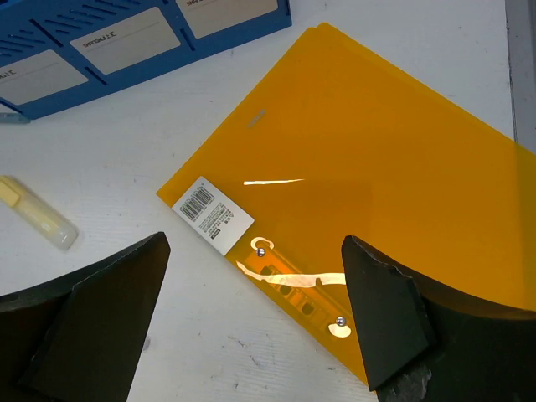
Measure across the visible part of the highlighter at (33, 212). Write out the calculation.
Real size ≈ 2.5 cm
Opposite edges: (27, 221), (42, 202)
Apparent size = √((42 - 27)² + (221 - 202)²) = 24 px
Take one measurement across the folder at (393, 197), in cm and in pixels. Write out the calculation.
Real size ≈ 24.2 cm
Opposite edges: (289, 314), (468, 114)
Apparent size = √((468 - 289)² + (314 - 114)²) = 268 px
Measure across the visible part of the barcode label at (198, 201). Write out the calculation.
Real size ≈ 3.1 cm
Opposite edges: (186, 215), (208, 191)
Apparent size = √((208 - 186)² + (215 - 191)²) = 33 px
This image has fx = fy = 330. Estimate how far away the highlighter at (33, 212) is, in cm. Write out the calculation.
Distance from the camera = focal length · real size / apparent size = 330 · 2.5 / 24 = 34.4 cm
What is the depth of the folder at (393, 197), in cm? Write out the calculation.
Distance from the camera = focal length · real size / apparent size = 330 · 24.2 / 268 = 29.8 cm
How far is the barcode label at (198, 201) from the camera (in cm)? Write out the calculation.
Distance from the camera = focal length · real size / apparent size = 330 · 3.1 / 33 = 31.0 cm
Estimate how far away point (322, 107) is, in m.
0.321
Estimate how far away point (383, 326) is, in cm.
9.9
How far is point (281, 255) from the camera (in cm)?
29.5
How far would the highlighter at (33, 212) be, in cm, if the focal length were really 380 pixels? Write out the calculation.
Distance from the camera = focal length · real size / apparent size = 380 · 2.5 / 24 = 39.6 cm
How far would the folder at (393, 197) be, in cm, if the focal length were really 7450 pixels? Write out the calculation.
Distance from the camera = focal length · real size / apparent size = 7450 · 24.2 / 268 = 672.7 cm
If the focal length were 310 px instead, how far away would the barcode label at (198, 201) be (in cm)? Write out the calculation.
Distance from the camera = focal length · real size / apparent size = 310 · 3.1 / 33 = 29.1 cm
